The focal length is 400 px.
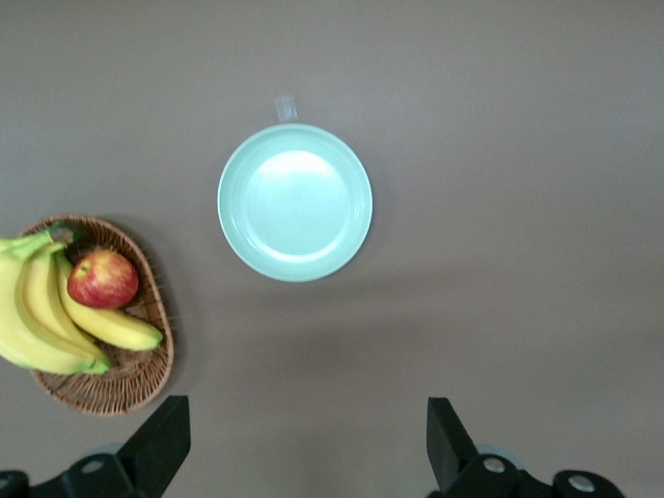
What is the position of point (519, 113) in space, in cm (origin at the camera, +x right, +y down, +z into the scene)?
(23.7, -18.0, 51.5)

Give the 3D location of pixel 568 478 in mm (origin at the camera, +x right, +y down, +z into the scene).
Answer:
(57, 55, 98)

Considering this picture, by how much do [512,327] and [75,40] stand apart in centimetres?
69.3

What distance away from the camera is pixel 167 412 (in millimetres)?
134

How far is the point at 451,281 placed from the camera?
0.555 meters

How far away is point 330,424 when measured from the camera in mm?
591

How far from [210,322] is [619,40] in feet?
2.117

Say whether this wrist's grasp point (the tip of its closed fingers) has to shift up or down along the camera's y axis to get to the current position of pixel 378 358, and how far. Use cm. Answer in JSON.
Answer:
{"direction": "down", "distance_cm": 8.8}

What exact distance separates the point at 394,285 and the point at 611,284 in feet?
0.989

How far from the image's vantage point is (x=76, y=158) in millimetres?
530

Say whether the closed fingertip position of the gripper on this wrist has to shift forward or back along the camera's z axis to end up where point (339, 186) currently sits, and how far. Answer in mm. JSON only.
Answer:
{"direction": "forward", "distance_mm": 368}

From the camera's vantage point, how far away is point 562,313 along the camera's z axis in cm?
56.1

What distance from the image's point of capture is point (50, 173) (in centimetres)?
53.3

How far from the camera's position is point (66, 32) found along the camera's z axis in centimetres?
50.6

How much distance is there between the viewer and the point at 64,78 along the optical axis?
51.4 centimetres

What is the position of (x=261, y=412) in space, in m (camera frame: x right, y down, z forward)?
(-0.108, 0.234, 0.589)

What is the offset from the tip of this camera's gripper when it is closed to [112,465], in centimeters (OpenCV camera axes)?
(-4.8, -0.7, -6.0)

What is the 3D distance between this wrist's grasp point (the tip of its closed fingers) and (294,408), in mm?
457

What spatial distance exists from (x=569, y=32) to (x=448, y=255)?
314 mm

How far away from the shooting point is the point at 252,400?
586 millimetres

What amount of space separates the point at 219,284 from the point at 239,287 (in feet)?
0.090

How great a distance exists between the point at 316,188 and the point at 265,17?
22.3 centimetres
